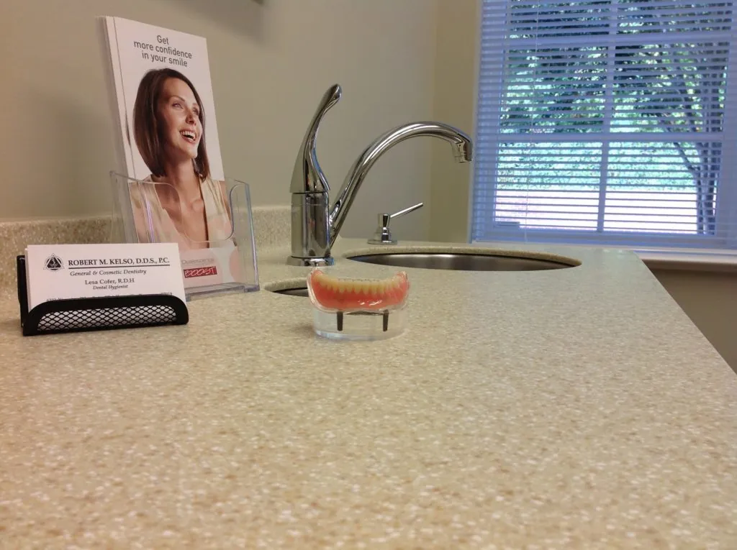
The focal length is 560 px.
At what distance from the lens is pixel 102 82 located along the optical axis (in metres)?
0.71

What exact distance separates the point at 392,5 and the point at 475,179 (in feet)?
2.84

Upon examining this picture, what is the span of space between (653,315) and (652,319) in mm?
23

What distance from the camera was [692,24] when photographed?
2.17m

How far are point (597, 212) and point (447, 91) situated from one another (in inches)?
31.7

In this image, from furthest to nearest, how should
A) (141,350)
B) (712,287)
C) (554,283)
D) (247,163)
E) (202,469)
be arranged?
(712,287) → (247,163) → (554,283) → (141,350) → (202,469)

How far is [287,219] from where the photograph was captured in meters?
1.14

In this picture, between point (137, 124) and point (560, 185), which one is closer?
point (137, 124)

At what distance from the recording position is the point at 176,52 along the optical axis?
2.18 ft

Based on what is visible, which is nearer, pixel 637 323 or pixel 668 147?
pixel 637 323

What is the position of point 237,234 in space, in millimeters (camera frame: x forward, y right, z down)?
(707, -165, -52)

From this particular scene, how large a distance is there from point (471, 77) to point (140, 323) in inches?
78.6

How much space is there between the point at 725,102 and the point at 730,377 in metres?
2.26

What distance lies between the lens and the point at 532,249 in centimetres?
126

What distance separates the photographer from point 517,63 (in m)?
2.35

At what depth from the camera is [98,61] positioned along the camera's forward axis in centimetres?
69

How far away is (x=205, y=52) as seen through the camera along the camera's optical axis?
0.70m

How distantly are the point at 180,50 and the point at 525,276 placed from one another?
54cm

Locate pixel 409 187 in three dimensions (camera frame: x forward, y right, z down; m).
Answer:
(2.08, 0.15, -0.33)

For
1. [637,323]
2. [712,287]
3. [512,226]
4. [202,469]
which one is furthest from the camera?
[512,226]

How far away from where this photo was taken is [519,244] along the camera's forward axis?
54.1 inches

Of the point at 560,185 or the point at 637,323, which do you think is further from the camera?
the point at 560,185

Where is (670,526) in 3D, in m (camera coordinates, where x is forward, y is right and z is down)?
(0.20, 0.11, 0.09)
